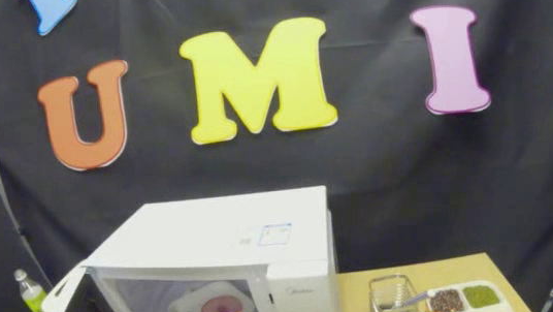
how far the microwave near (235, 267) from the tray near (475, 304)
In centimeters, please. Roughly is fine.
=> 44
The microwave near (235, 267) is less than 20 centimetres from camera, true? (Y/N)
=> N.
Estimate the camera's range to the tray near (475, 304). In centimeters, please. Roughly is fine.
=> 46
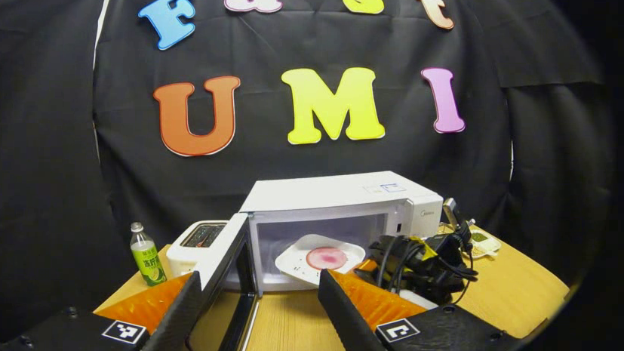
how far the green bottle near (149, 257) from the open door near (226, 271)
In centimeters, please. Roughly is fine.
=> 30
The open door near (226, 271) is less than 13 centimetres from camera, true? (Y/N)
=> N.
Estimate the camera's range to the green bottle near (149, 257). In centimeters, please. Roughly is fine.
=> 43
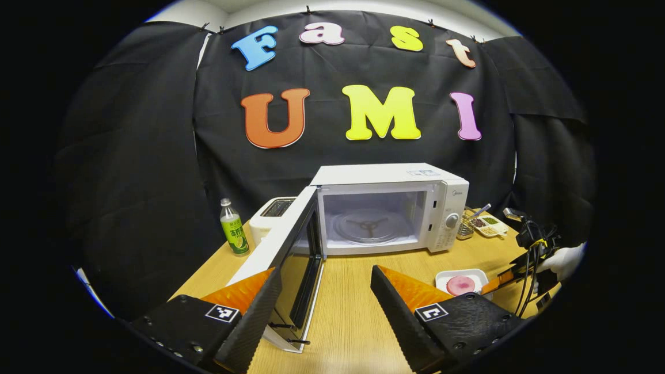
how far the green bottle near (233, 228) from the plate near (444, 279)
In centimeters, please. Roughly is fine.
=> 59
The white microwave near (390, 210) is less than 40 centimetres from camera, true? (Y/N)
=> N.
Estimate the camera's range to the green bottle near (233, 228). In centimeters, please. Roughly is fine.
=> 47
